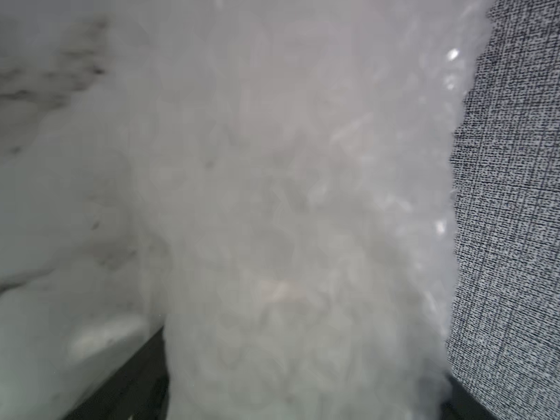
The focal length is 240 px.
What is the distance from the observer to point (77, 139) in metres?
0.071

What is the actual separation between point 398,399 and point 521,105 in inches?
15.58

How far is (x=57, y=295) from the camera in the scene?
74mm

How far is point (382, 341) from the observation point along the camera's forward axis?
0.140 m

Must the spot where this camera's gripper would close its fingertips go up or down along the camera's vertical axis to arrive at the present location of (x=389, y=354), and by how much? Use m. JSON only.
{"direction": "down", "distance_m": 0.028}

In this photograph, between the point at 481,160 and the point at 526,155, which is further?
the point at 481,160

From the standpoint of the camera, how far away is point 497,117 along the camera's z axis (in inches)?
13.34

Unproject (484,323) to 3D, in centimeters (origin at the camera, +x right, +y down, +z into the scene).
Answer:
(32.0, 16.5, 38.0)

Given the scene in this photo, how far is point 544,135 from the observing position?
12.15 inches

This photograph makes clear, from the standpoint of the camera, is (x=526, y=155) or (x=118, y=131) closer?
(x=118, y=131)

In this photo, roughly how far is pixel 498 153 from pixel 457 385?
40.1cm

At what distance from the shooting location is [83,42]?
0.068 meters

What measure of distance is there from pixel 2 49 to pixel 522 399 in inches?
23.53

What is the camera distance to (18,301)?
0.225 ft

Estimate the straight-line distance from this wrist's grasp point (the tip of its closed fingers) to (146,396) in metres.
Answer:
0.047

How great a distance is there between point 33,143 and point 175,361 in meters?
0.087

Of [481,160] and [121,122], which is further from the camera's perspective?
[481,160]

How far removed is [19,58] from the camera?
0.197 feet

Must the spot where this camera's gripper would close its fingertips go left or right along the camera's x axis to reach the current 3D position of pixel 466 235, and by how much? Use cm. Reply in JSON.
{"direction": "right", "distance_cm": 29.7}

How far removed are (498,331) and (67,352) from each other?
20.17 inches

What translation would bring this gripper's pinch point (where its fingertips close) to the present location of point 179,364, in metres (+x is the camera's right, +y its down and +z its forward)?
(-0.041, 0.012, 0.002)

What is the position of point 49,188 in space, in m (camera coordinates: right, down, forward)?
(-0.070, -0.006, 0.069)

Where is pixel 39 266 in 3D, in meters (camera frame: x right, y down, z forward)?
(-0.074, 0.016, 0.071)

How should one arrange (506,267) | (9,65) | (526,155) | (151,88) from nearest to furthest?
(9,65) < (151,88) < (526,155) < (506,267)

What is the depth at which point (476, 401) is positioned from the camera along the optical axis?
61mm

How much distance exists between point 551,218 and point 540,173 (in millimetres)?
57

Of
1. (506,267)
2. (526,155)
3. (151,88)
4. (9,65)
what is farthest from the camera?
(506,267)
